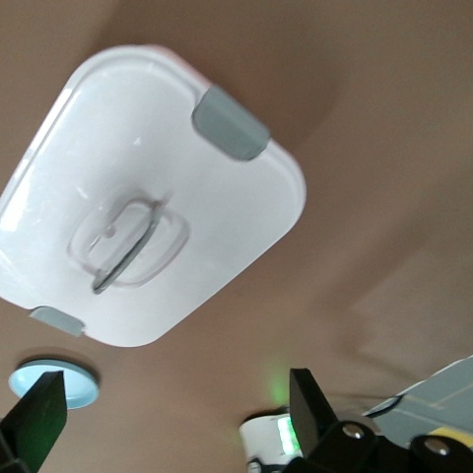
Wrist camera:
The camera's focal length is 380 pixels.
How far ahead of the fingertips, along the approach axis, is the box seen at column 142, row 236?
0.207 meters or so.
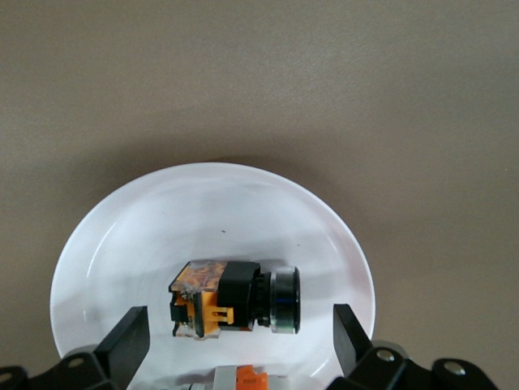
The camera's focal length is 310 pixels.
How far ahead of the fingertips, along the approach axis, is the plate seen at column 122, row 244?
0.023 meters or so.
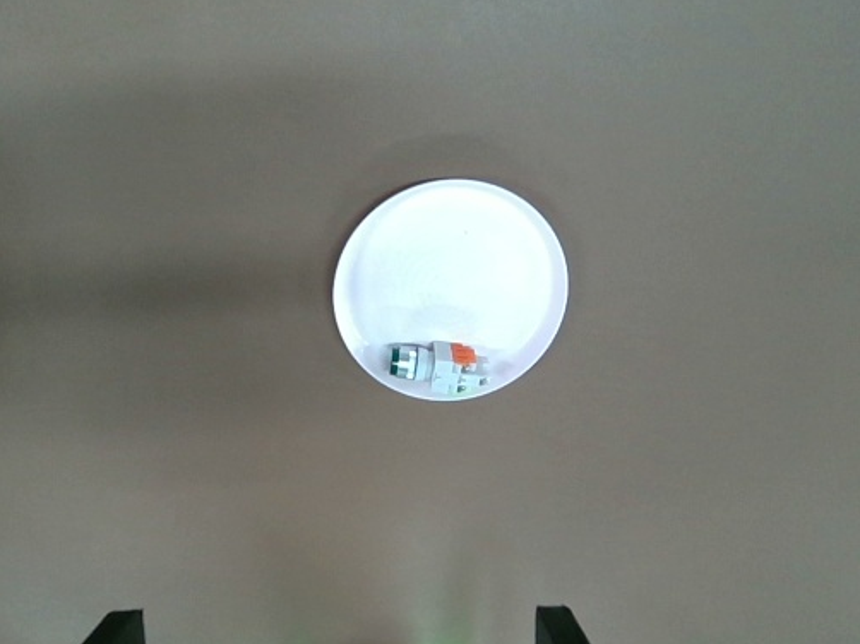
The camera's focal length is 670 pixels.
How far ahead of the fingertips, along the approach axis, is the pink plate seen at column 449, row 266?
0.377 meters or so.
